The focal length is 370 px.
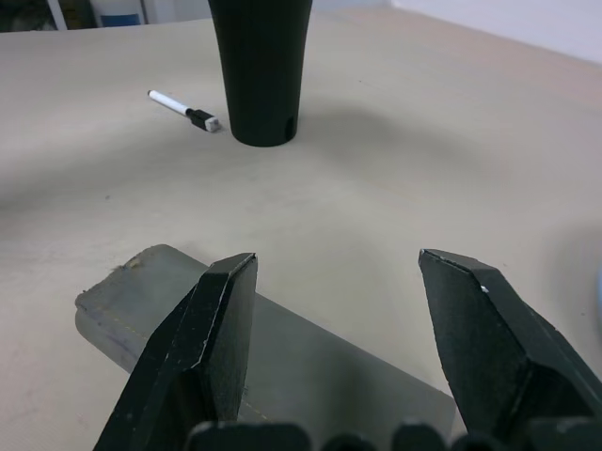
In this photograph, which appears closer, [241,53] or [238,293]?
[238,293]

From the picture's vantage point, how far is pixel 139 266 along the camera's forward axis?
0.544 feet

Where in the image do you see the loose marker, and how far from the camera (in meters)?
(181, 106), 0.335 meters

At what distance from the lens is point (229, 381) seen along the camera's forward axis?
7.4 cm

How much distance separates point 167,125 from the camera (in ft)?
1.063

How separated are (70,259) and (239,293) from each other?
0.167 metres

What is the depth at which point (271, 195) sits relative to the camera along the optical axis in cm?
25.7

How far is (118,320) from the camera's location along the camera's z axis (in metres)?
0.143

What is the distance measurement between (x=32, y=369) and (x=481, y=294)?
0.582 feet

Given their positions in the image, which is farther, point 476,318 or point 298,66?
point 298,66

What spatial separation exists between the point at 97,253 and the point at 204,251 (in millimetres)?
61

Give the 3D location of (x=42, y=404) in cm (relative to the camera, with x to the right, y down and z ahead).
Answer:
(-10.2, 7.2, 14.6)

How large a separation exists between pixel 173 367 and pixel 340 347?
93mm

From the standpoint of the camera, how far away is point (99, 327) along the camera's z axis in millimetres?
143

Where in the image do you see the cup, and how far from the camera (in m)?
(261, 65), 0.247 m

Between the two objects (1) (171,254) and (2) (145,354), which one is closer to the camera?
(2) (145,354)

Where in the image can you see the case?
(283, 349)

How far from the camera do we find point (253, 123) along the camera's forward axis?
11.13 inches

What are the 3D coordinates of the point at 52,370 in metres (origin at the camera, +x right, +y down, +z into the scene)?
(-0.105, 0.063, 0.157)

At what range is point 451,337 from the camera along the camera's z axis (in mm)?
84
